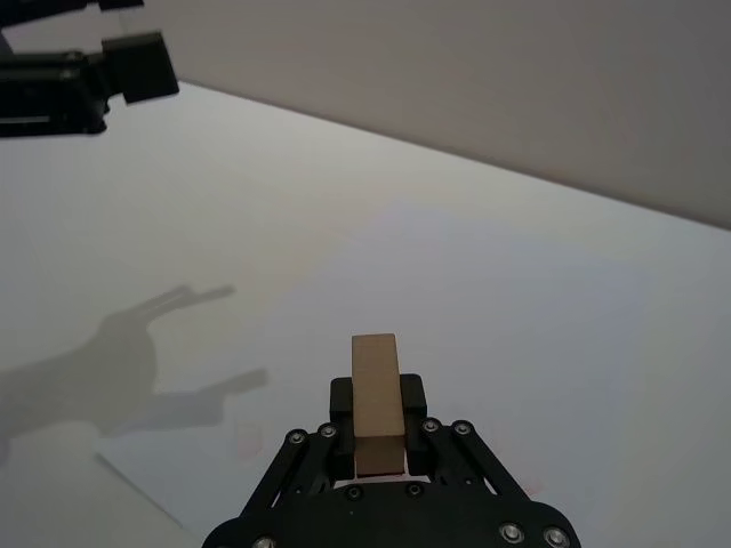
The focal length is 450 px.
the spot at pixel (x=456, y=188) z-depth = 41.9 centimeters
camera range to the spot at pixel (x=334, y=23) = 48.8 centimeters
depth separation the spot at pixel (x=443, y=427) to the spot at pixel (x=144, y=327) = 13.1 centimeters
